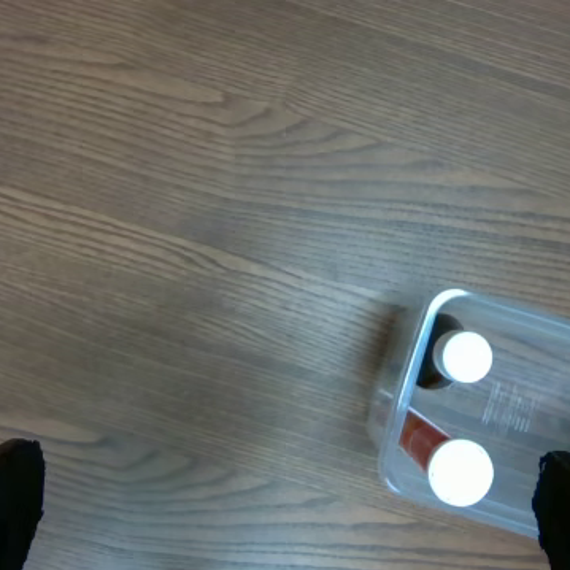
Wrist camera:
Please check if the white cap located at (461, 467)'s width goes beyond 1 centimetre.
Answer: yes
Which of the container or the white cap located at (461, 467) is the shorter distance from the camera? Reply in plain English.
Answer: Of the container and the white cap located at (461, 467), the camera is closer to the white cap.
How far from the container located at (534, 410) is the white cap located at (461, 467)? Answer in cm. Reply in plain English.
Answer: The actual distance between the white cap located at (461, 467) and the container located at (534, 410) is close to 18.5 centimetres.
